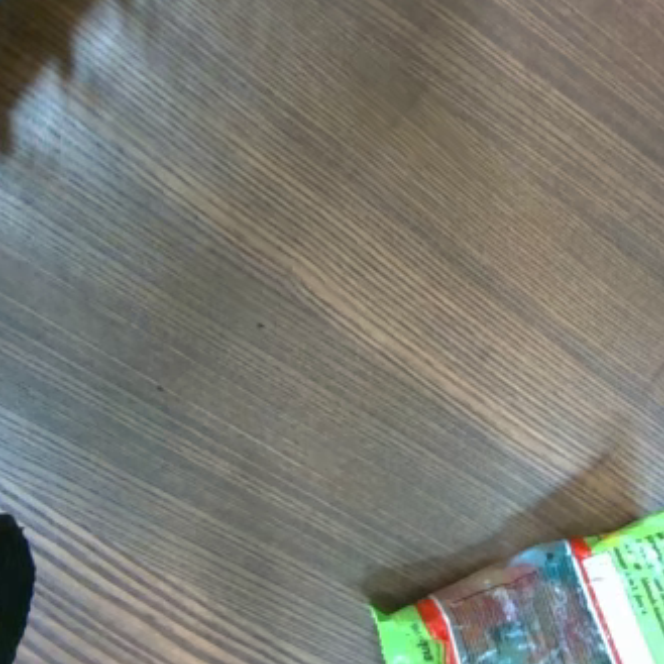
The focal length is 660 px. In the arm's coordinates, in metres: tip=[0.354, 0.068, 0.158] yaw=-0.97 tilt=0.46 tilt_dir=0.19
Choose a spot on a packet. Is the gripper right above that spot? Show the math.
Packet: pixel (570, 612)
Where the gripper would land: (272, 388)
Gap right in the image ≈ 0.121 m
Gap up in the image ≈ -0.093 m
Image right, in the arm's axes = (cos(yaw), sin(yaw)) = (cos(-0.97), sin(-0.97)) = (0.565, -0.825)
Image up, in the arm's axes = (-sin(yaw), cos(yaw)) = (0.825, 0.565)
Move = gap right · image right + gap up · image up = 0.121 · (0.565, -0.825) + (-0.093) · (0.825, 0.565) = (-0.008, -0.152) m
New position = tip + move = (0.354, 0.068) + (-0.008, -0.152) = (0.346, -0.084) m
Distance to move = √((-0.008)² + (-0.152)²) = 0.152 m
Lined up (within 0.02 m)? 0.152 ≥ 0.02, so no
